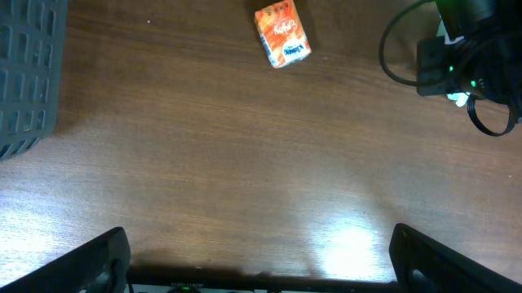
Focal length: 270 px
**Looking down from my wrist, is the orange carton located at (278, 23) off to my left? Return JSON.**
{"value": false}

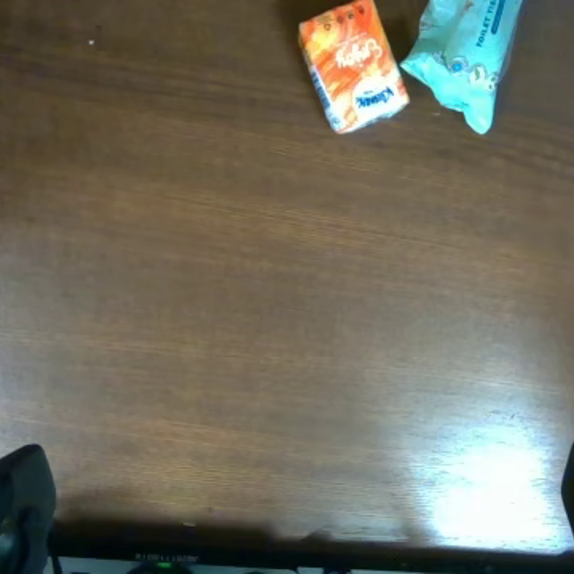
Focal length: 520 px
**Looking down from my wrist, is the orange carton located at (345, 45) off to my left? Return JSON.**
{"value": false}

